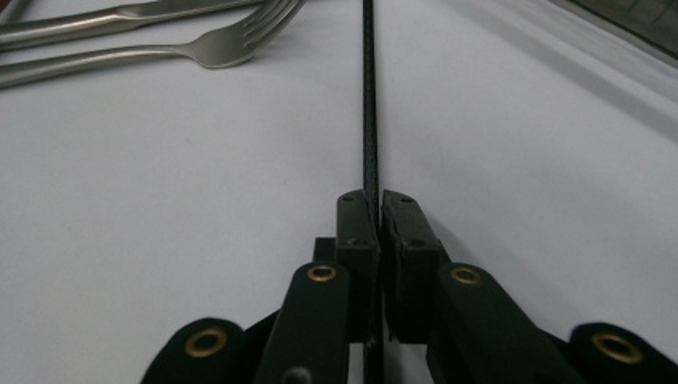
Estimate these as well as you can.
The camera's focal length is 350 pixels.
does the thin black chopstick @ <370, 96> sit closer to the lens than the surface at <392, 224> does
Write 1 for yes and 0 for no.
0

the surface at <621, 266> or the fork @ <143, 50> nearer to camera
surface at <621, 266>

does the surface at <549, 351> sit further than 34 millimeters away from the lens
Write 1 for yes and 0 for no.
1

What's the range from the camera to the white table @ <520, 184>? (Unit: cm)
11.5

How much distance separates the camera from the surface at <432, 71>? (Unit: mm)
138

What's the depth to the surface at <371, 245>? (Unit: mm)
73

